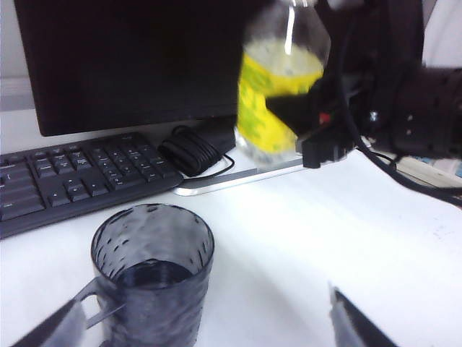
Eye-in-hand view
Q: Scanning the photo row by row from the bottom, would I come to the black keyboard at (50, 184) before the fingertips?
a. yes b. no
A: b. no
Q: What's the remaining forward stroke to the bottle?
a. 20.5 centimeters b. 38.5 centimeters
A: a. 20.5 centimeters
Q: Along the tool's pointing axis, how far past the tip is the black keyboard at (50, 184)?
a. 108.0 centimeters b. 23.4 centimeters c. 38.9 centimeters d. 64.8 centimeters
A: b. 23.4 centimeters
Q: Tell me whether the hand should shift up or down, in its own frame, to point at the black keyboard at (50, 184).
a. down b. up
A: a. down
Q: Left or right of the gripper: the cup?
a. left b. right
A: a. left
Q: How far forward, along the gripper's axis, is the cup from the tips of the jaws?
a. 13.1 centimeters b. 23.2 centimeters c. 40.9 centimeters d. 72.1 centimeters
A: a. 13.1 centimeters
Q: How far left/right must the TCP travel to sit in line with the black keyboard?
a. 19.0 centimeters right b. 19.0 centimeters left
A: b. 19.0 centimeters left
